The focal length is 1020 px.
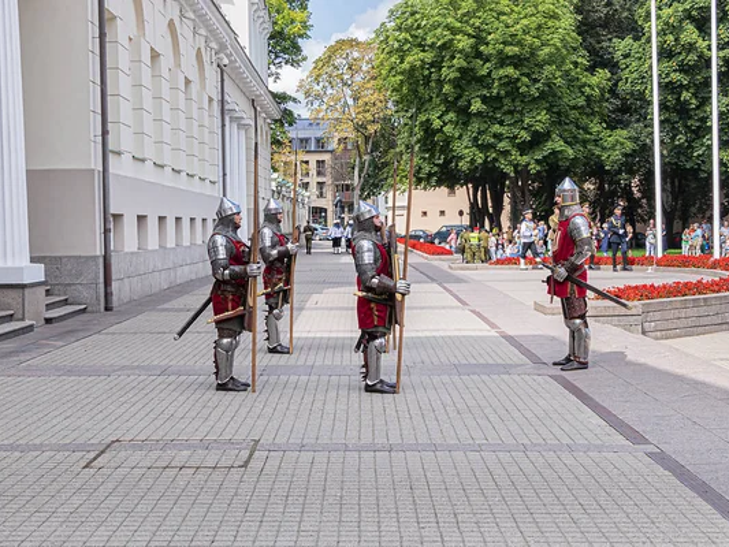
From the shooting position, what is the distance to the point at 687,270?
29.4 meters

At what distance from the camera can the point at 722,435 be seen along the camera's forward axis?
760cm

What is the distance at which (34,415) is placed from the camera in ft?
28.4

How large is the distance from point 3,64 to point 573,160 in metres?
33.0

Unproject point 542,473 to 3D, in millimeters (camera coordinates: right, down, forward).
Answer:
(1137, 1281, 6496)

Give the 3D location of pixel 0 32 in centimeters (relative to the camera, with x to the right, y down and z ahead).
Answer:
(-529, -351, 1484)

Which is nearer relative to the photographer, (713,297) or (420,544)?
(420,544)

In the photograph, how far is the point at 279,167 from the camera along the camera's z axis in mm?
64291

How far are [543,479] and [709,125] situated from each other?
40.4 metres

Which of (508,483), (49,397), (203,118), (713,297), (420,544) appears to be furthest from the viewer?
(203,118)

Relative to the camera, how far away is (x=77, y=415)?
8.63 metres

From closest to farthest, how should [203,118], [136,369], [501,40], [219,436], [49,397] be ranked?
[219,436] → [49,397] → [136,369] → [203,118] → [501,40]

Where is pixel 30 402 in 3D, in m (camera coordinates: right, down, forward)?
(-3.03, 1.17, 9.25)

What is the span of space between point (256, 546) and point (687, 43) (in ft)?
139

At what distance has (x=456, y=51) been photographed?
43.6 metres

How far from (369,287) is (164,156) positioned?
16.9 meters

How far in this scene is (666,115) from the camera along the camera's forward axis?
145 feet

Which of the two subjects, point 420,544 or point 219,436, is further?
point 219,436

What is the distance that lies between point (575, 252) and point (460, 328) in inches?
175

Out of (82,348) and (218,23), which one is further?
(218,23)

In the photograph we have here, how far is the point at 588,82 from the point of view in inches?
1771

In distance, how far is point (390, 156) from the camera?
5890cm

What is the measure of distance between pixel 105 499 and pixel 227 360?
12.4ft
